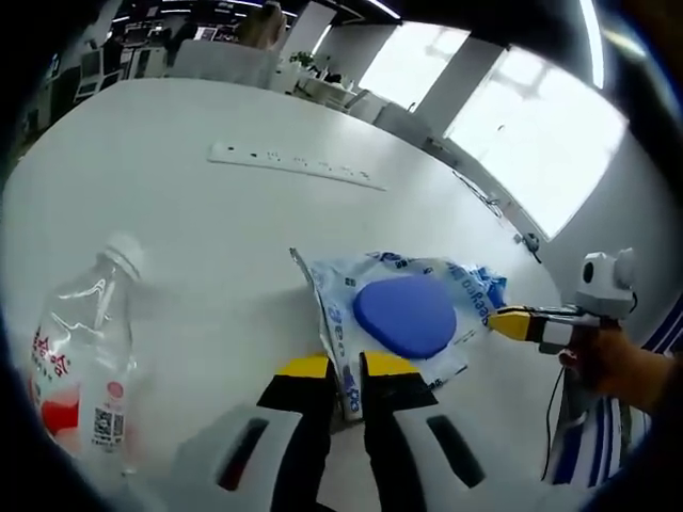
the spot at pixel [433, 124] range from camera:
238.1 cm
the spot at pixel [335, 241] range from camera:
22.3 cm
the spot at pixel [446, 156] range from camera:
202.8 cm
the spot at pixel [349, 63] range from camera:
367.3 cm
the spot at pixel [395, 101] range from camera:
291.5 cm
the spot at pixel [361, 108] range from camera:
297.5 cm
